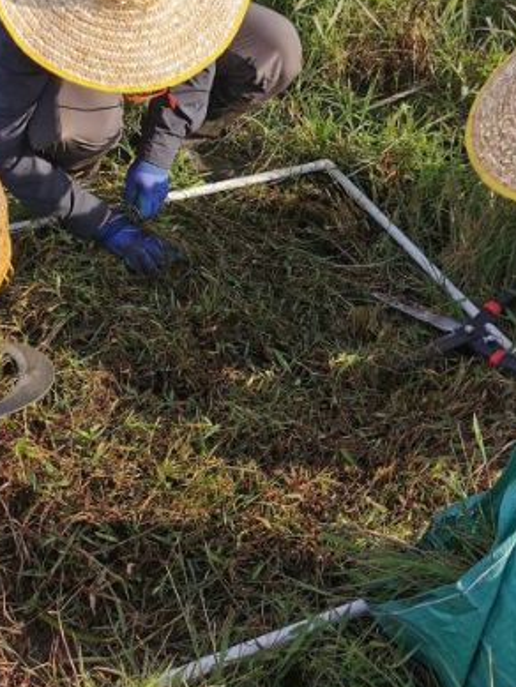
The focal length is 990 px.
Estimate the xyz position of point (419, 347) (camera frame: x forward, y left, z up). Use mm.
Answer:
(2698, -434, -8)

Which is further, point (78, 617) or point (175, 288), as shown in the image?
point (175, 288)

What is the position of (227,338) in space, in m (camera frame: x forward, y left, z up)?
(2.68, 0.08, 0.02)

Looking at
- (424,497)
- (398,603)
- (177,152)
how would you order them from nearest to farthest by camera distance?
(398,603)
(424,497)
(177,152)

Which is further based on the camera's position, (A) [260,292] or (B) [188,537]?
(A) [260,292]

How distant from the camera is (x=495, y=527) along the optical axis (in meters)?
2.04

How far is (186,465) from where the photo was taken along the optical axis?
7.89ft

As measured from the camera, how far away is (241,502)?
7.75 feet

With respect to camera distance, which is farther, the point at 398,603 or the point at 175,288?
the point at 175,288

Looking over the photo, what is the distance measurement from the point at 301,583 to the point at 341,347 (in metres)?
0.73

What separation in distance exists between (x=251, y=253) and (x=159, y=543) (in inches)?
37.5

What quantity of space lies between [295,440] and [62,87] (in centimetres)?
114

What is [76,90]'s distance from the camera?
8.81 ft

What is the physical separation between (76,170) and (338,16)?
3.26 feet

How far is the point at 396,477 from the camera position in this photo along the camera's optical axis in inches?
96.3

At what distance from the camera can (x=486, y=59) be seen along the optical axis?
3.18 m

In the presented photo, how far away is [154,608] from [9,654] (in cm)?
33

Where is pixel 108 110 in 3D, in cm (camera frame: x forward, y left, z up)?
(282, 43, 68)

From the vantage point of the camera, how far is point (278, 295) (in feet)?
9.25

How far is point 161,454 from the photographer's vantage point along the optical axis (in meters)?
2.43

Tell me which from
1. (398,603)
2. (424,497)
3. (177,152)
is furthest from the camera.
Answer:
(177,152)

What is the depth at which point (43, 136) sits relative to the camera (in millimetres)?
2687
